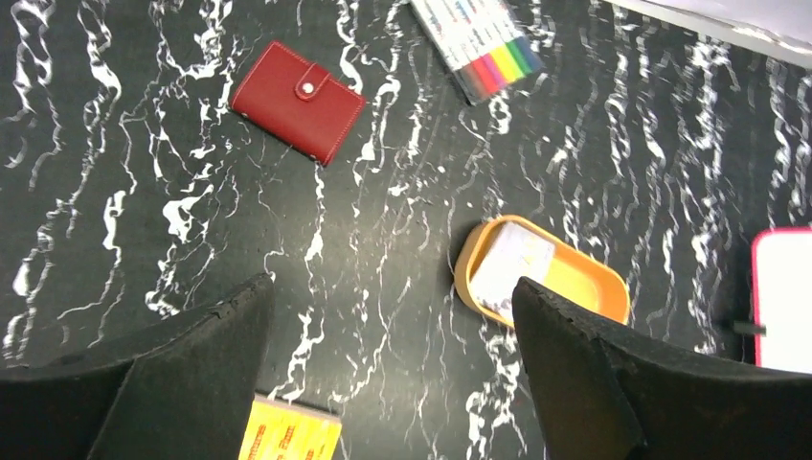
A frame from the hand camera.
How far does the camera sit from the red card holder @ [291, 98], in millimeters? 386 millimetres
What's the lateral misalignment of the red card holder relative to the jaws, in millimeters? 98 millimetres to the left
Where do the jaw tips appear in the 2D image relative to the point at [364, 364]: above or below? above
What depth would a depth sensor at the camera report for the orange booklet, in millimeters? 366 millimetres
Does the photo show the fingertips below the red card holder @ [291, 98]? yes
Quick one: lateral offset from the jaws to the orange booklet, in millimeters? 93 millimetres to the left
